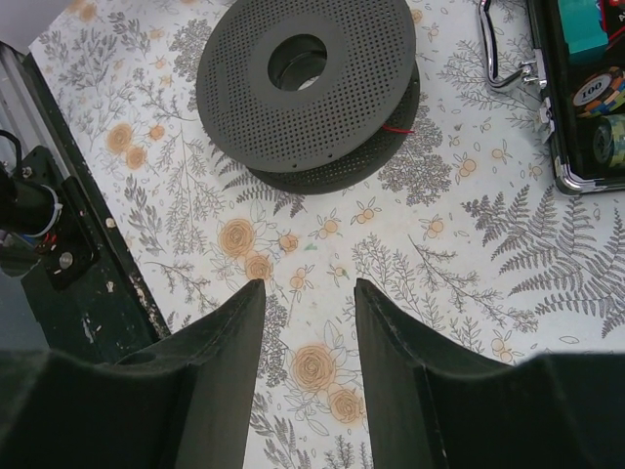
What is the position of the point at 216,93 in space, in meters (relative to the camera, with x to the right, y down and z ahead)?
(-0.088, -0.132, 0.347)

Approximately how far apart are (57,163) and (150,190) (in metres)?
0.170

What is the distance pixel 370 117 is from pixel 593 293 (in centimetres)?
21.3

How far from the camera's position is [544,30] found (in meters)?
0.297

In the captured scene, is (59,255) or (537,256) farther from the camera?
(59,255)

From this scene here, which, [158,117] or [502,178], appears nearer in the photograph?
[502,178]

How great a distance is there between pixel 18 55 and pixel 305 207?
56.5cm

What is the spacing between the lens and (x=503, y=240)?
1.018ft

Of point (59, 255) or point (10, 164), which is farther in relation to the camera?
point (10, 164)

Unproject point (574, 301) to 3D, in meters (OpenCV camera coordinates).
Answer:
(0.198, 0.047, 0.287)

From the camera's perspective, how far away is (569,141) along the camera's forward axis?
27.5 cm

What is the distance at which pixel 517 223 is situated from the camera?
0.309 metres

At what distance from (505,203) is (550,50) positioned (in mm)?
121

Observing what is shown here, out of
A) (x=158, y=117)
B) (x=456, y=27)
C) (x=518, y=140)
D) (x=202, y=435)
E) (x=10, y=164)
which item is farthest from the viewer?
(x=10, y=164)

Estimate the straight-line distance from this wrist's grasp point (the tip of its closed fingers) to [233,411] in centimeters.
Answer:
6.3

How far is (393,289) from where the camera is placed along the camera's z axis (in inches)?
13.01

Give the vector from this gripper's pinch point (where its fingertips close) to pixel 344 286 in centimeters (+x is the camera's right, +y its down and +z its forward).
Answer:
(2.9, 2.4, 19.5)

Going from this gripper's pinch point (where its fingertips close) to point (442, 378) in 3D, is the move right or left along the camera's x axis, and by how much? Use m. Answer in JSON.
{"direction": "right", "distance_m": 0.019}

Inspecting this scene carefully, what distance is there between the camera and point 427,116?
35.0 cm

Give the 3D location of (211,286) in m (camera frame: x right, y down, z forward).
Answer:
(-0.102, 0.048, 0.387)

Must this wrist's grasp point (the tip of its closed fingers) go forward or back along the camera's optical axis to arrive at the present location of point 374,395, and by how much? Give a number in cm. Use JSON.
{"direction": "back", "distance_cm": 4.4}

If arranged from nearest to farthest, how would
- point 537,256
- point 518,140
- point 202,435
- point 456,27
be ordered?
point 202,435 < point 537,256 < point 518,140 < point 456,27

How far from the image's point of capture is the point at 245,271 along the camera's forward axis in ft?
1.240

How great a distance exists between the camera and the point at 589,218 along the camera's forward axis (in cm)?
29.4

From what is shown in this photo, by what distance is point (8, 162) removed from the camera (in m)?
0.529

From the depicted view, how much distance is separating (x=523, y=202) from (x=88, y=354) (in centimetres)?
46.2

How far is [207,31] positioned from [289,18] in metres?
0.167
